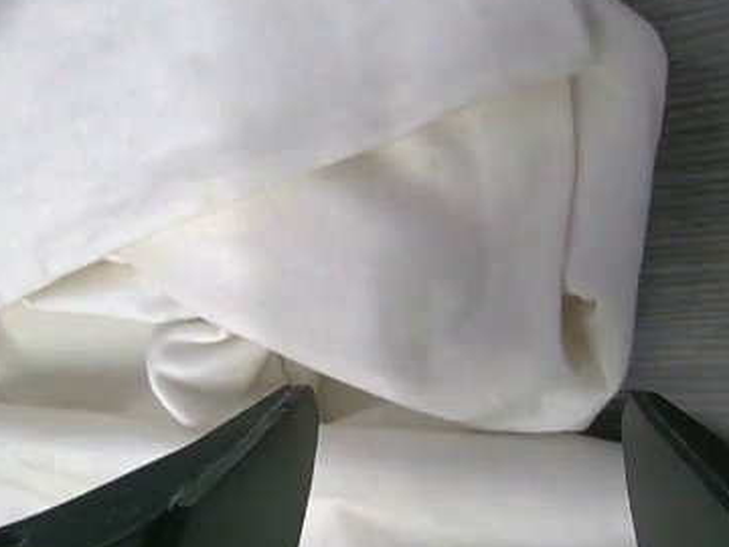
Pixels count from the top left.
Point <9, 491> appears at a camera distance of 11.6 inches.
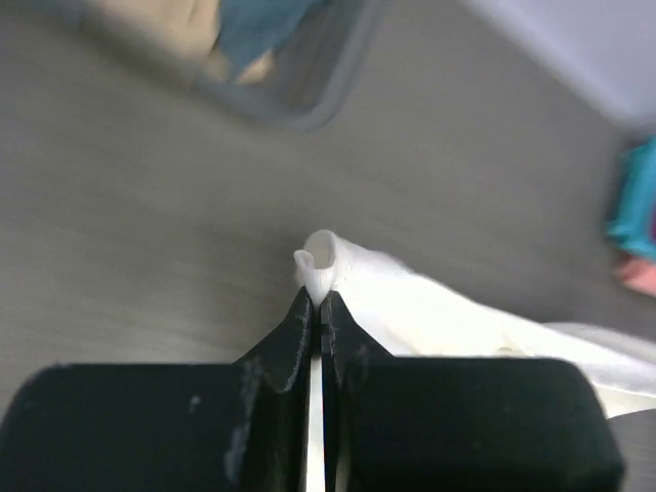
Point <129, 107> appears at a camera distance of 12.6 inches.
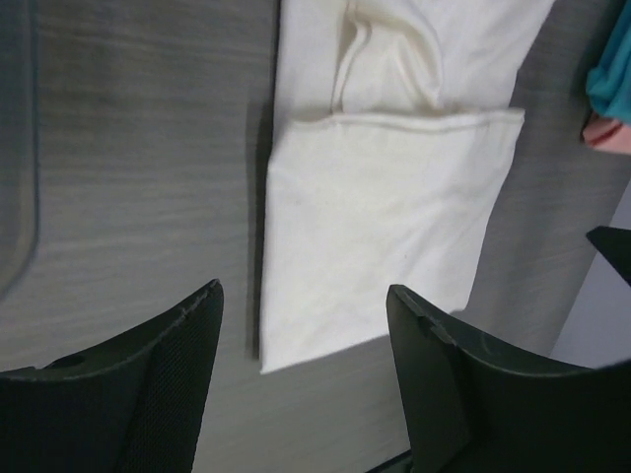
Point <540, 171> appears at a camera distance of 17.8 inches.
